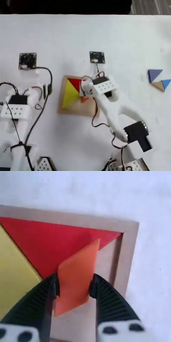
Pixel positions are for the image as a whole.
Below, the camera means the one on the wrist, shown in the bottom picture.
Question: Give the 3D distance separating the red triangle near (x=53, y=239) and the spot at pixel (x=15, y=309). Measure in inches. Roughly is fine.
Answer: 3in

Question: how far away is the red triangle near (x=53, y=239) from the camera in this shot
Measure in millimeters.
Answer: 140mm

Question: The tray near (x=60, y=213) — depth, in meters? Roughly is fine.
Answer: 0.14m

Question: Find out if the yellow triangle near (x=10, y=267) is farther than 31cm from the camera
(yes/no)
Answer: no

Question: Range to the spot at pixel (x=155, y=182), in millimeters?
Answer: 130mm

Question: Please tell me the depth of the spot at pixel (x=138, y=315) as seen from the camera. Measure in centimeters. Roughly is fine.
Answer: 15cm

